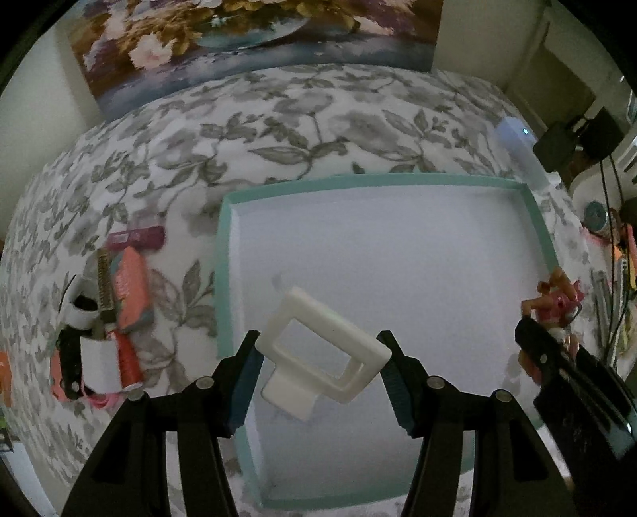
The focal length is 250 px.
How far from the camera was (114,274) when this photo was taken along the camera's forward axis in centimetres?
16.4

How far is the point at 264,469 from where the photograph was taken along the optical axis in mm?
139

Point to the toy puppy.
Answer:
(557, 298)

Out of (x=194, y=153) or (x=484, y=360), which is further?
(x=194, y=153)

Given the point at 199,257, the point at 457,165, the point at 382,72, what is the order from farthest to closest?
the point at 382,72, the point at 457,165, the point at 199,257

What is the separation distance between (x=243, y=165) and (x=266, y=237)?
3.35 inches

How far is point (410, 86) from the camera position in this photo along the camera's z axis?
0.834 feet

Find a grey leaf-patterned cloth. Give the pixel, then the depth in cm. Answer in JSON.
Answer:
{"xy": [239, 131], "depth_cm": 22.6}

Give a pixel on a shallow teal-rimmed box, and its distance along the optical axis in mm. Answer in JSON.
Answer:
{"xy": [223, 254], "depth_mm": 159}

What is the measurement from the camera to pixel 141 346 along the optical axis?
0.546 feet

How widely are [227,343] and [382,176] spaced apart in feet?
0.533

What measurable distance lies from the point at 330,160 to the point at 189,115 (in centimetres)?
21.1

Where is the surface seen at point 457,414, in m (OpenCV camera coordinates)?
(0.042, 0.043, 0.056)

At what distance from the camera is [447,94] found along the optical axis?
0.254 meters

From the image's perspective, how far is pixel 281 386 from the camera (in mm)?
98

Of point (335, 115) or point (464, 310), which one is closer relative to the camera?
point (464, 310)

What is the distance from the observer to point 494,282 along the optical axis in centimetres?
17.4

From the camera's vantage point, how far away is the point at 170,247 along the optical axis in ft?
0.624

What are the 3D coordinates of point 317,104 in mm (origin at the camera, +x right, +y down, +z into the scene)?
(0, -196, 236)

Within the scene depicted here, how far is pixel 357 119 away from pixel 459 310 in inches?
8.55
